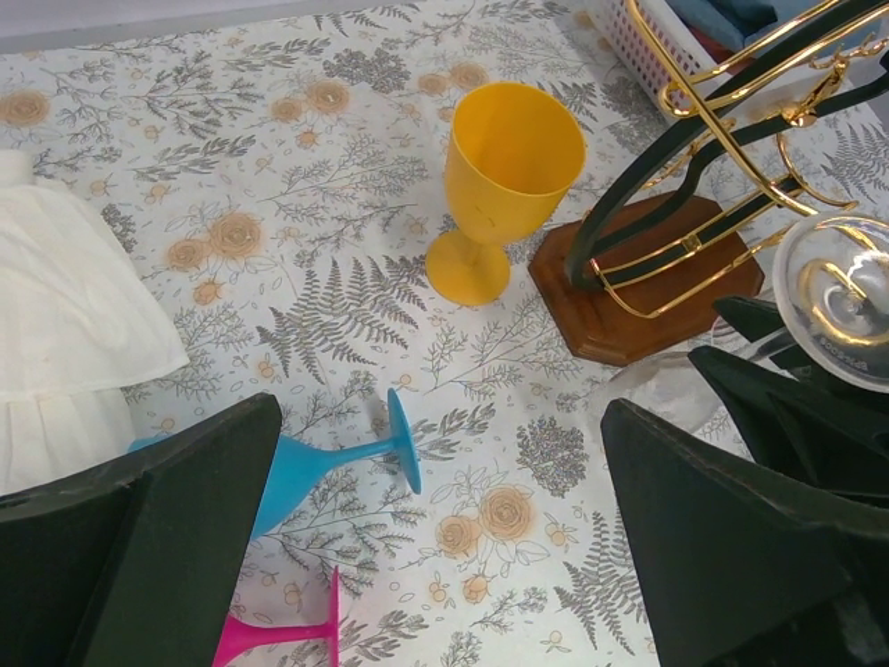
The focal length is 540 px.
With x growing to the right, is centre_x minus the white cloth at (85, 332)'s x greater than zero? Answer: yes
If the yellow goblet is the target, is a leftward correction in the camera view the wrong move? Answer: yes
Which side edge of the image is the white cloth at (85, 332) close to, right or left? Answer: left
